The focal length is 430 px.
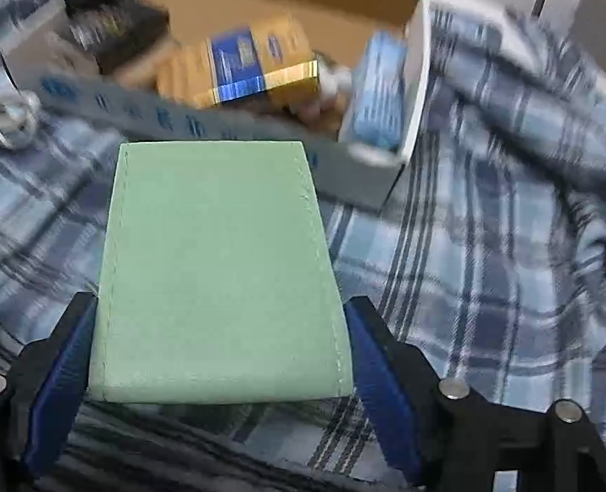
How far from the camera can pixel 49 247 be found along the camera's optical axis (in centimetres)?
17.8

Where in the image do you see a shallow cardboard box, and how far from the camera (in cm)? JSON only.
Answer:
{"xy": [419, 73], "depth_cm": 21.9}

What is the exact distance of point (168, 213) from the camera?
13.1cm

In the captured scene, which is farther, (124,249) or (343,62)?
(343,62)

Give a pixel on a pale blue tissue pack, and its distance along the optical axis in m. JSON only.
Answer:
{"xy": [379, 93], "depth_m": 0.190}

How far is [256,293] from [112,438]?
65 millimetres

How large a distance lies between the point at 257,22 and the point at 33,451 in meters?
0.308

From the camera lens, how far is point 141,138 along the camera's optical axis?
0.716 ft

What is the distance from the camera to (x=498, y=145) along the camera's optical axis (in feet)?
0.839

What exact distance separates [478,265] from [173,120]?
16.9 centimetres

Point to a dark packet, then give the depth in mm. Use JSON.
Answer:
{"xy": [120, 31], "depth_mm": 208}

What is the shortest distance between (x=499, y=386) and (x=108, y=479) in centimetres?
16.0

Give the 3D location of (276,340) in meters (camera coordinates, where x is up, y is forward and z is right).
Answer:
(-0.025, 0.114, -0.006)

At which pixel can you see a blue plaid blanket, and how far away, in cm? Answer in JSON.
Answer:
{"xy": [485, 268], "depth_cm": 20.5}

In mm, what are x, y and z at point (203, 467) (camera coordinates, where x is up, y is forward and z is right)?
(-70, 120, -28)

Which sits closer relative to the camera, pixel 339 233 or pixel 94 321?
pixel 94 321

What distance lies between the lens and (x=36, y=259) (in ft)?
0.568

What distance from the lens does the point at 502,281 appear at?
0.202 m

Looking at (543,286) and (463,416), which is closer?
(463,416)

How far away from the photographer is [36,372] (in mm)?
74

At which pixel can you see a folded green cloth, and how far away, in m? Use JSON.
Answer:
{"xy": [219, 268], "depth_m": 0.123}

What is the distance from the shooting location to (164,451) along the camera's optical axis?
118 millimetres
